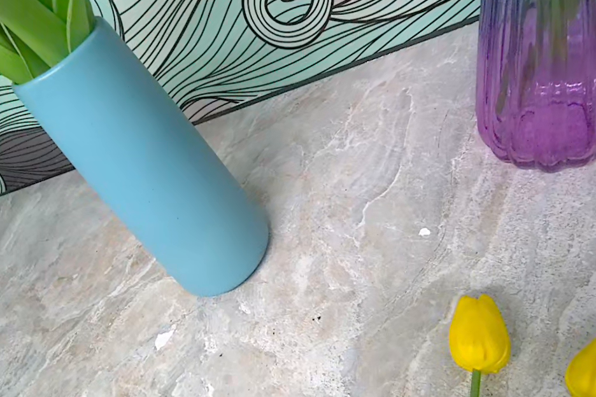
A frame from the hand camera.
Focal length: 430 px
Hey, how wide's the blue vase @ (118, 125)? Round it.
9 cm
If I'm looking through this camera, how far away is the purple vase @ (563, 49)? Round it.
26 cm
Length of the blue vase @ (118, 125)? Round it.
21 cm
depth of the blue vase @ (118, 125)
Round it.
28 cm
